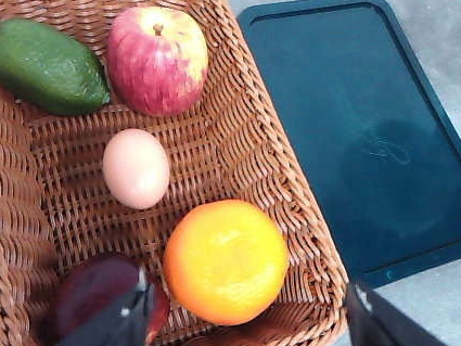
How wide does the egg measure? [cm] 4.2
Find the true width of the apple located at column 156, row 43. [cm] 6.8
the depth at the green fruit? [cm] 32.1
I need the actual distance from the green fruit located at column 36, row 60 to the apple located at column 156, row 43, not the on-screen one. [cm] 7.8
